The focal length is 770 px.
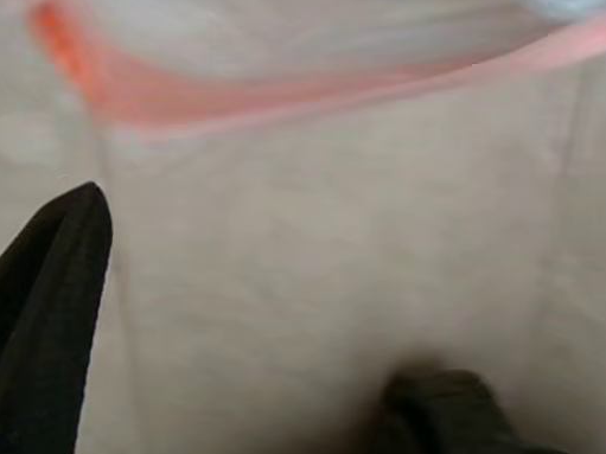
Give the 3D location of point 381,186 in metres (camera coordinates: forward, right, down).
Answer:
(0.492, 0.050, -0.026)

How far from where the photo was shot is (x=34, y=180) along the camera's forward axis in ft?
1.405

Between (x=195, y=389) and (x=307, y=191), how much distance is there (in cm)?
15.5

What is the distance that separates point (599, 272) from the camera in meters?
0.563

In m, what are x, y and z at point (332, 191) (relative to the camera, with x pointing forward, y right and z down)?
(0.483, 0.018, -0.022)

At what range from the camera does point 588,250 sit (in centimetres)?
55.4

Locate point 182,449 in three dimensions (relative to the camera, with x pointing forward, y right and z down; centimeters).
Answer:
(53.4, -8.4, 15.5)

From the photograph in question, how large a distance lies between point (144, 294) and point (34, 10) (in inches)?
7.05

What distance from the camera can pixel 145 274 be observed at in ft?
1.550

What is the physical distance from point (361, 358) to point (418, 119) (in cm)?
17.2

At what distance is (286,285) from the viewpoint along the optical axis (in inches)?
19.73

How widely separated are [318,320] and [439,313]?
0.091 m

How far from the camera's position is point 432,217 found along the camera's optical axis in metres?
0.512

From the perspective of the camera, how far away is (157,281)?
0.477 m

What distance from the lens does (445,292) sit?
0.539 metres

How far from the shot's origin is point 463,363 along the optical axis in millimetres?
566

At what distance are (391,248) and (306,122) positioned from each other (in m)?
0.110
